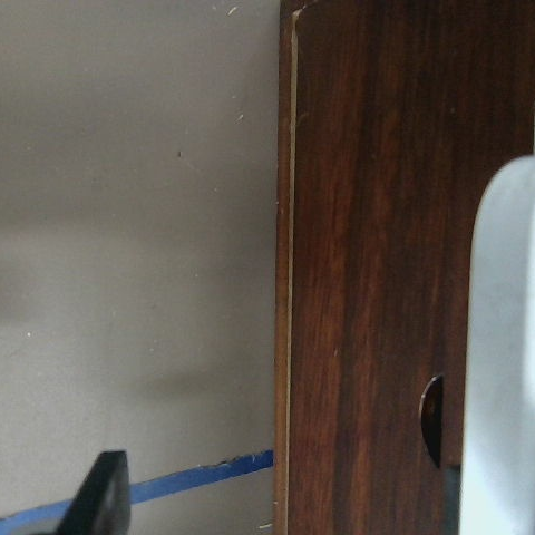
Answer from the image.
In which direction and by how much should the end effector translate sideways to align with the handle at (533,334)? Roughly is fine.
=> 4 cm right.
